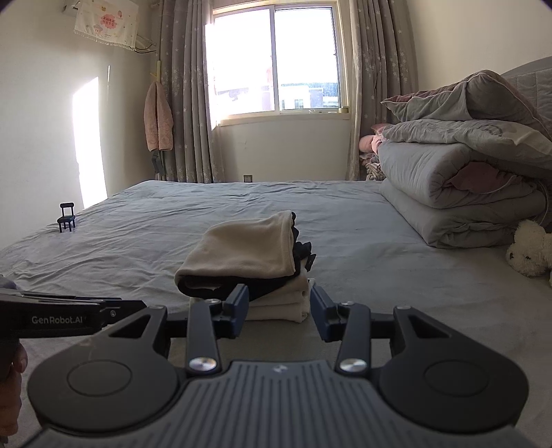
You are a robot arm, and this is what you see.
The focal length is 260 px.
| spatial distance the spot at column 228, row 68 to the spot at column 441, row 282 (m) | 2.683 |
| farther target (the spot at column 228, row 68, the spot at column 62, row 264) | spot at column 228, row 68 |
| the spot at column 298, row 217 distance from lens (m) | 0.808 |
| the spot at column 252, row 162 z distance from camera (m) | 2.480 |
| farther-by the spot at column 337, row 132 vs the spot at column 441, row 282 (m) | 1.830 |
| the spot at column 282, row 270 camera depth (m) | 0.335 |
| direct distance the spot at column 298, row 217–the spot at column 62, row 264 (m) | 0.734 |
